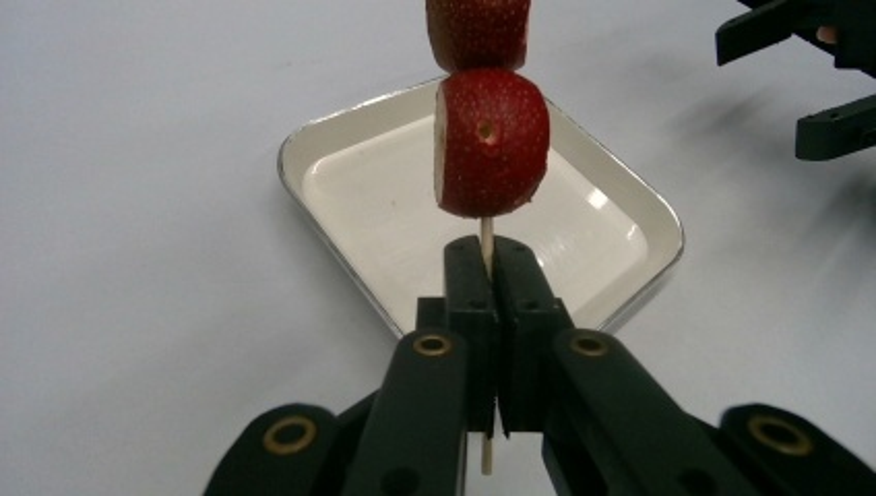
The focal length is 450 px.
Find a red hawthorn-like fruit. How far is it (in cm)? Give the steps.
Pixel: (490, 108)
Opposite edges: (491, 69), (491, 215)
Span in pixels = 215 − 69 = 146 px
True span ≈ 2.8 cm
Distance from the camera = focal length × true span ÷ span in pixels = 450 × 2.8 ÷ 146 = 8.6 cm
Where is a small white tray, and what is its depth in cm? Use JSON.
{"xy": [598, 226], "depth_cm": 22.5}
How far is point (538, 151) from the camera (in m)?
0.09
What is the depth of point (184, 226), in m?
0.19
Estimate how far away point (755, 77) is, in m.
0.35
